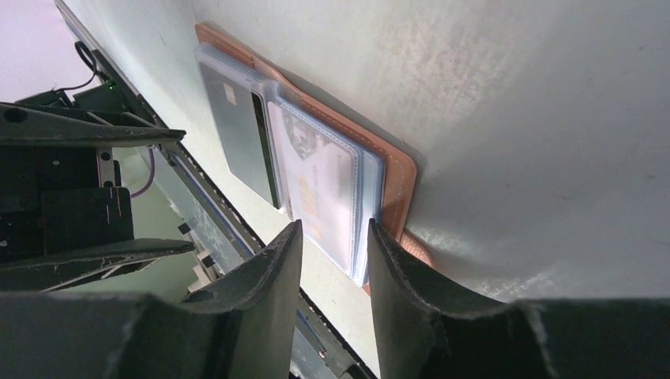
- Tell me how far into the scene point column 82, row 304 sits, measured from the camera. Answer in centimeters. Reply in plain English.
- It's about 3.2 cm away.
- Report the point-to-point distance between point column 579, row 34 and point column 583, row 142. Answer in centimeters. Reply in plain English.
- I get 2.3 cm.
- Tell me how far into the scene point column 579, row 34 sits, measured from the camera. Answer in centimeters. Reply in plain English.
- About 6.5 cm from the camera.
